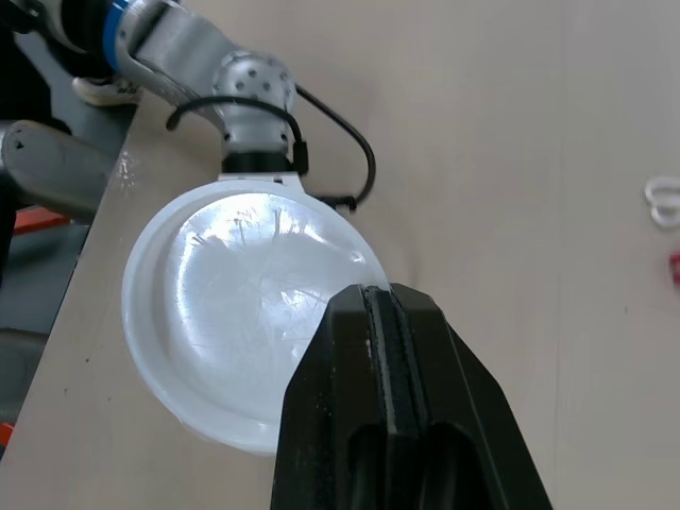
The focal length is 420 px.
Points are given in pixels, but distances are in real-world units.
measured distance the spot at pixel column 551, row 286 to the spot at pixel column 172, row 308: 32.0 cm
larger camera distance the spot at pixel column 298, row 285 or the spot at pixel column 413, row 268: the spot at pixel column 413, row 268
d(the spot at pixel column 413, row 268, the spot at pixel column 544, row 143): 18.9 cm
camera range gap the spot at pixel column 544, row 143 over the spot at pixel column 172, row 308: 27.5 cm
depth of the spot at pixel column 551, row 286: 34.6 cm
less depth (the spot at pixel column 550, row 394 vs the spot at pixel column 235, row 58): the spot at pixel column 235, row 58
